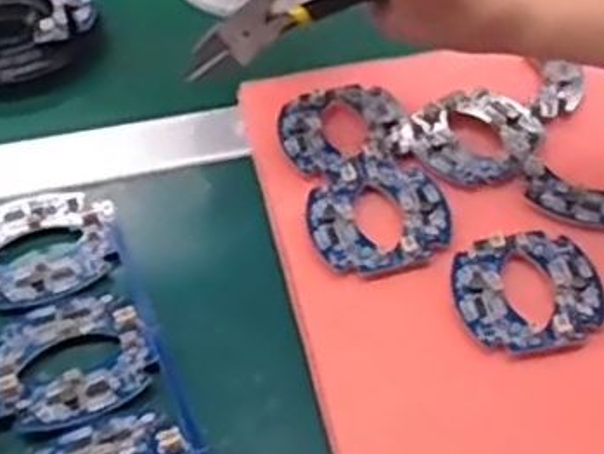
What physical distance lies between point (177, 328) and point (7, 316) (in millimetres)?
74

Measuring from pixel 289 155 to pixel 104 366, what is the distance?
0.138 metres

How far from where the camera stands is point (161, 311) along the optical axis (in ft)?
1.519

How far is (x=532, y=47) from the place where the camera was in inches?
17.11

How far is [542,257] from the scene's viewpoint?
44.4cm

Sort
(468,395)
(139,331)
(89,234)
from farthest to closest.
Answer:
(89,234)
(139,331)
(468,395)

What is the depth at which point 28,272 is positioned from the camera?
0.475m

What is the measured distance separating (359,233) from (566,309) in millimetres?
103

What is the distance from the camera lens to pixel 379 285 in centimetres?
44.5

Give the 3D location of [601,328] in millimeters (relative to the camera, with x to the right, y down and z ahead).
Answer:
(130, 44, 416)

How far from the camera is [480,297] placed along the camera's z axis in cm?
43.1

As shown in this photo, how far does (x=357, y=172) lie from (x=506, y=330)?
0.385 feet

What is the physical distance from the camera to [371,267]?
45.1cm

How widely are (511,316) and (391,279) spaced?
0.188ft

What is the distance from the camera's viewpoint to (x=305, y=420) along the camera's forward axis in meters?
0.414

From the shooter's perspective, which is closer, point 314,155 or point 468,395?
point 468,395

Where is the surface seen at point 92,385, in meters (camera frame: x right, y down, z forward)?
(-0.084, 0.065, 0.430)

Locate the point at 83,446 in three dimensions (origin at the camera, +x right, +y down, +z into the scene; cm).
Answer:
(-8.2, 8.4, 40.7)

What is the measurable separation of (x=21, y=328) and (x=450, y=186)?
0.205m

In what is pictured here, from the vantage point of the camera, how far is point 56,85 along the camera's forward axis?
0.598 metres

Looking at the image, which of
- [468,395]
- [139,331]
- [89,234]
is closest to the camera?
[468,395]

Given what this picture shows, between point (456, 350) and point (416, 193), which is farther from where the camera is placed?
point (416, 193)
